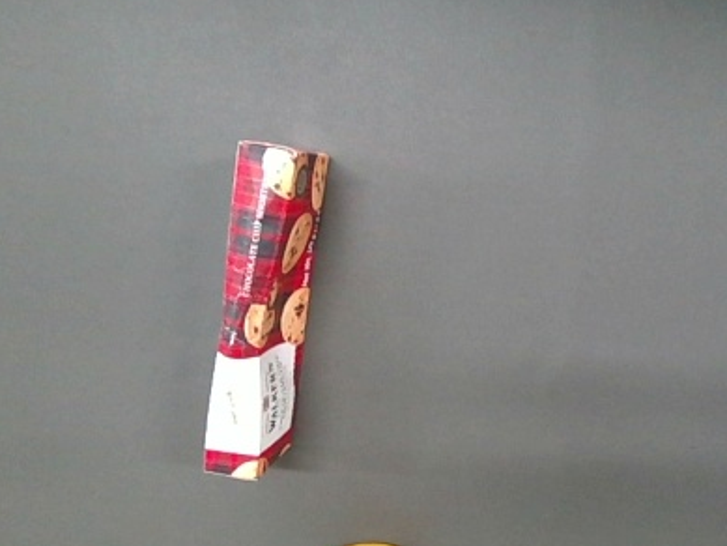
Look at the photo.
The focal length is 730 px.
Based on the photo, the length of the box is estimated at 9 in.
